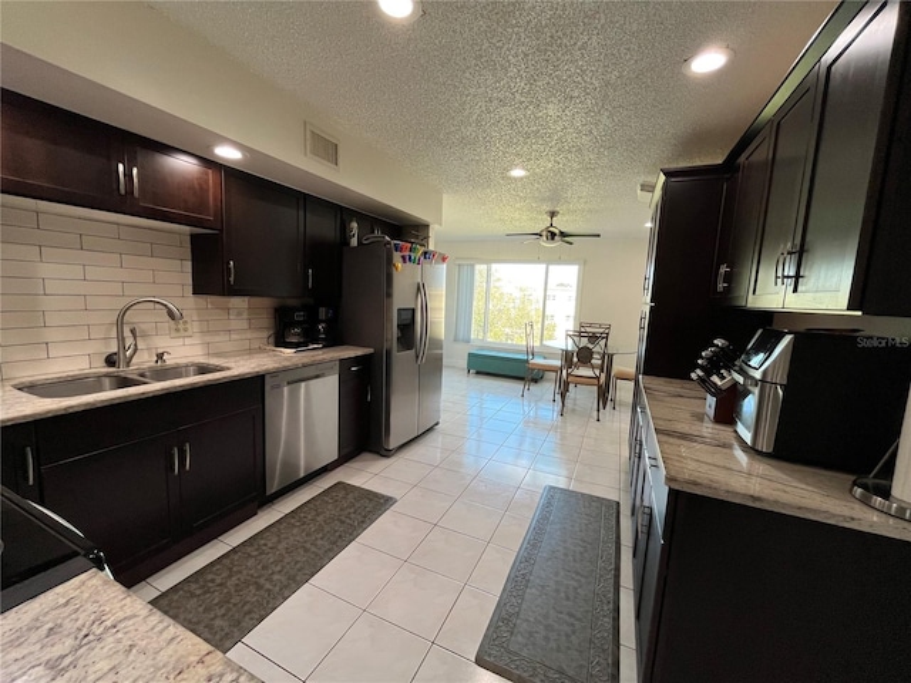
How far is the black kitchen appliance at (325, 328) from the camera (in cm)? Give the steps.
Endpoints: (325, 305), (325, 345)
Real size ≈ 33.9 cm
Size in the image = 345 − 305 = 40 px
Focal length ≈ 370 px
Distance = focal length × real size / size in the image = 370 × 33.9 / 40 = 313.6 cm
